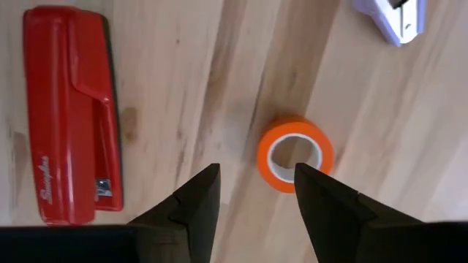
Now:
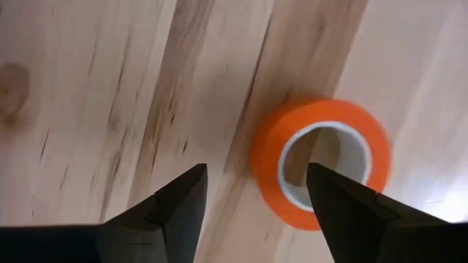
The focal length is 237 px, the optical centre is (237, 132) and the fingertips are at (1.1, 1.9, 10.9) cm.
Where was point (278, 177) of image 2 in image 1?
[269, 164]
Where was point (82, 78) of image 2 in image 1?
[162, 112]
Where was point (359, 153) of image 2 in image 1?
[315, 152]
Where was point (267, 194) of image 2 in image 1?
[263, 174]
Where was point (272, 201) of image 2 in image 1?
[266, 177]
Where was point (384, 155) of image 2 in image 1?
[330, 155]
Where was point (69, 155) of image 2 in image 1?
[157, 153]
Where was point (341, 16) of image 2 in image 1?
[306, 67]
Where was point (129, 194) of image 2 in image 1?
[190, 171]
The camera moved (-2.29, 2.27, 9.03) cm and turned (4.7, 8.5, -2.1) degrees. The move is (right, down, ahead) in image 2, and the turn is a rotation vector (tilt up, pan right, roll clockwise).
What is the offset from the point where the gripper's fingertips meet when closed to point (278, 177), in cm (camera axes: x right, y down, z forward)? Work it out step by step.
In image 1: (269, 164)
Lens distortion: small
Corrected for the turn = (269, 164) rotated by (-4.7, -8.5, 2.1) degrees = (232, 184)
Disparity in x = 232 - 278 = -46 px
Pixels from centre = 232 - 237 = -5 px
Depth = (focal length · move right - pixels from centre · move ahead) / disparity = (237 · (-2.29) - (-5) · 9.03) / (-46) = (-542.73 - (-45.15)) / (-46) = -497.58 / (-46) = 10.8 cm
Right of the camera = (x - centre x) · depth / focal length = (278 - 237) · 10.8 / 237 = 1.9 cm
Down from the camera = (y - centre y) · depth / focal length = (177 - 132) · 10.8 / 237 = 2.1 cm
From the fingertips = (right, down, depth) - fingertips = (1.9, 2.1, 10.8) - (1.1, 1.9, 10.9) = (0.8, 0.2, -0.1) cm
Between the fingers? yes
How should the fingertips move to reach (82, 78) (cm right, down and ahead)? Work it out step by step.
In image 1: (162, 112)
Lens distortion: small
Corrected for the turn = (162, 112) rotated by (-4.7, -8.5, 2.1) degrees = (122, 127)
Disparity in y = 127 - 78 = 49 px
Pixels from centre = 127 - 132 = -5 px
Depth = (focal length · move down - pixels from centre · move ahead) / disparity = (237 · 2.27 - (-5) · 9.03) / 49 = (537.99 - (-45.15)) / 49 = 583.14 / 49 = 11.9 cm
Right of the camera = (x - centre x) · depth / focal length = (82 - 237) · 11.9 / 237 = -7.8 cm
Down from the camera = (y - centre y) · depth / focal length = (78 - 132) · 11.9 / 237 = -2.7 cm
From the fingertips = (right, down, depth) - fingertips = (-7.8, -2.7, 11.9) - (1.1, 1.9, 10.9) = (-8.9, -4.6, 1.0) cm
Between the fingers? no
